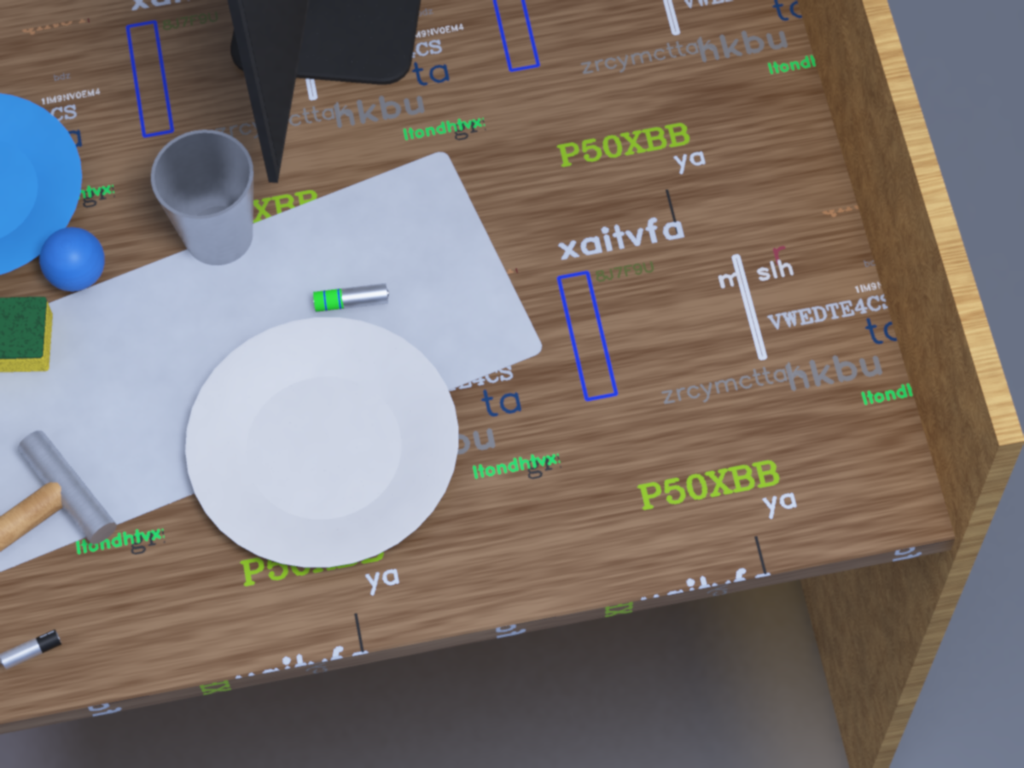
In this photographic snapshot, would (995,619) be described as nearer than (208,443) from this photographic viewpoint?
No

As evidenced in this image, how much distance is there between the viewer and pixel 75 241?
2.14 m

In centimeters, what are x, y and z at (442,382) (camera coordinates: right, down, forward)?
(-6.0, -0.1, 211.0)

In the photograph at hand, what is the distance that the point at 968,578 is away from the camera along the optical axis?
2.89 m

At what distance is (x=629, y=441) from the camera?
2.11 metres

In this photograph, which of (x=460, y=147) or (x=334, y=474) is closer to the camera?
(x=334, y=474)

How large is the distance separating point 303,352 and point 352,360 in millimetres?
44

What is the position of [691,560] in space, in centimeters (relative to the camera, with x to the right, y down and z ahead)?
(15.1, 14.8, 205.9)

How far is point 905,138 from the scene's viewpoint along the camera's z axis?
1.98 m

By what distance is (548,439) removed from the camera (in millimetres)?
2109

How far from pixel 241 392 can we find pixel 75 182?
0.27 metres

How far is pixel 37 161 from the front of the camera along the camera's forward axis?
2.23m

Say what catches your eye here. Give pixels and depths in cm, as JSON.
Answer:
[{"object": "cup", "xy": [207, 189], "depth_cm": 218.6}, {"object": "ball", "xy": [72, 258], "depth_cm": 213.3}]

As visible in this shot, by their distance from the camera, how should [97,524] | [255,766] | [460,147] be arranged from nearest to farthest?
[97,524] → [460,147] → [255,766]

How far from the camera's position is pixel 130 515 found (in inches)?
82.16

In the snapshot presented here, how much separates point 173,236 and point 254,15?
353mm

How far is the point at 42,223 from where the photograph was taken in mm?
2198

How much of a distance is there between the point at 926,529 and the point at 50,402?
764mm
